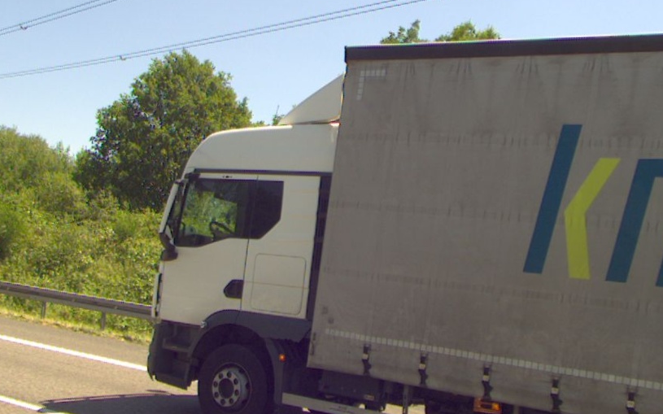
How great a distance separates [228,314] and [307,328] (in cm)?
104

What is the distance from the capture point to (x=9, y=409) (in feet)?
24.9

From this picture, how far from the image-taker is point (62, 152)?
73.2 meters

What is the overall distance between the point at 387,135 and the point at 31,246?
68.2 feet

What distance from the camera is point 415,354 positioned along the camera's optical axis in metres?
6.94

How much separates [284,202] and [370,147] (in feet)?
3.47

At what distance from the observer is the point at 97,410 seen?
8252 millimetres

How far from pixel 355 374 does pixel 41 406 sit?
11.1 ft

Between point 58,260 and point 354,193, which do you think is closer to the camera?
point 354,193

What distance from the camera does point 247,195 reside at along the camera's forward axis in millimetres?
8358

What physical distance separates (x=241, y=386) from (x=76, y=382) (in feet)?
9.60

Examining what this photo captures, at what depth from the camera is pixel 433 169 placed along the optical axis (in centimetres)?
710

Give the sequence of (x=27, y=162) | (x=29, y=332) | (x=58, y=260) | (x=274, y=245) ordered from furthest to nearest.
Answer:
(x=27, y=162) > (x=58, y=260) > (x=29, y=332) > (x=274, y=245)

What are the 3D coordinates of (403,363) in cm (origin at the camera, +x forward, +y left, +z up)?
(700, -64, -133)

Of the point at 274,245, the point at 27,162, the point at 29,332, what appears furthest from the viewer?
the point at 27,162

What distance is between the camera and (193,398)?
9.97 metres

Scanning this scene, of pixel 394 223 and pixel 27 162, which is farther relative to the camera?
pixel 27 162

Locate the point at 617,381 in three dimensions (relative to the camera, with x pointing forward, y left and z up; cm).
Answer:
(610, -218, -128)

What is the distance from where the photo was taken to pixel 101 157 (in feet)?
192

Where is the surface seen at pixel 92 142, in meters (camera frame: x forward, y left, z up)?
(57.22, 17.01, 4.38)

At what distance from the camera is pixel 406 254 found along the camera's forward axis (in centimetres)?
716

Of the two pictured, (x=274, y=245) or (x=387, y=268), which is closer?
(x=387, y=268)

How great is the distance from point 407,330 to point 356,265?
2.85ft
